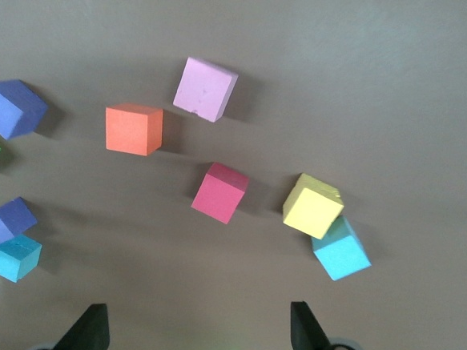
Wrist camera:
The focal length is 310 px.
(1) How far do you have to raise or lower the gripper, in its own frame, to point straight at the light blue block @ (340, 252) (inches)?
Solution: 2.2 inches down
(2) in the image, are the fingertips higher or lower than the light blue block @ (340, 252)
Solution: Lower
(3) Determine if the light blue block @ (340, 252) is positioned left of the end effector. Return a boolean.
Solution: False
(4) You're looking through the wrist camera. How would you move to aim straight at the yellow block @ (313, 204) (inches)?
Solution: 5.5 inches right, 0.6 inches up
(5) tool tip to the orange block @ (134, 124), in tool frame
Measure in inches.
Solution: 4.1 inches left, 4.8 inches up, 10.9 inches forward
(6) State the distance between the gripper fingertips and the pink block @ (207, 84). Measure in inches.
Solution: 11.7 inches
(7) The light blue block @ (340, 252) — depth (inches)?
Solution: 17.3 inches
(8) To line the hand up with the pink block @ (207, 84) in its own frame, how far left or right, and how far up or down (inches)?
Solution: 0.2 inches left, 6.6 inches up
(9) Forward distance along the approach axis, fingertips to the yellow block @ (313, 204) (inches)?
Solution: 10.2 inches
